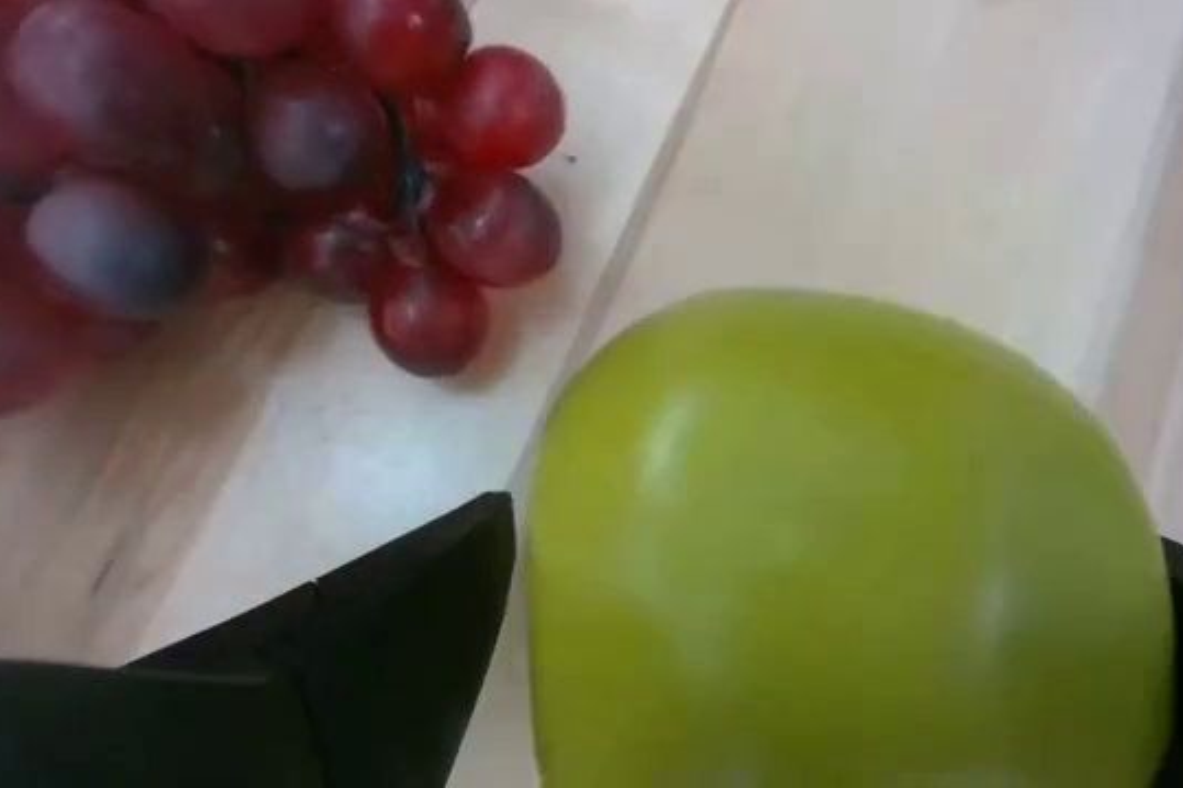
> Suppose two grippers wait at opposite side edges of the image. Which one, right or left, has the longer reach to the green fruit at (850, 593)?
left
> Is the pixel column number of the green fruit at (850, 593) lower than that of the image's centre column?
no
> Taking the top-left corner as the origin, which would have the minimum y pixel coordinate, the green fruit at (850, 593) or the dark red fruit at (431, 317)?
the dark red fruit
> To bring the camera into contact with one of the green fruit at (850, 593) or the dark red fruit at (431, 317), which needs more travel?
the dark red fruit
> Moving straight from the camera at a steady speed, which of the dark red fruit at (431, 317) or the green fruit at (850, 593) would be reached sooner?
the green fruit
